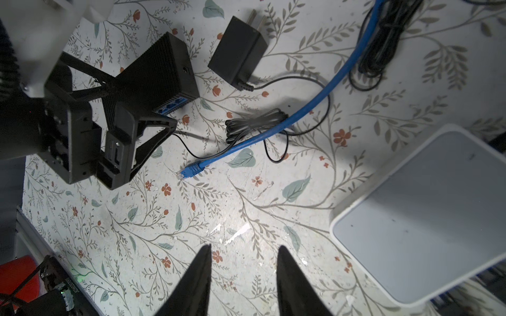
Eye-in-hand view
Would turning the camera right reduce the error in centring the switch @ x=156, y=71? No
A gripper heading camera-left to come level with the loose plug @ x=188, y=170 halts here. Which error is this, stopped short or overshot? Stopped short
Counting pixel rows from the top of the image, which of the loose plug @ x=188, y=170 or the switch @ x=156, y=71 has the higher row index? The loose plug
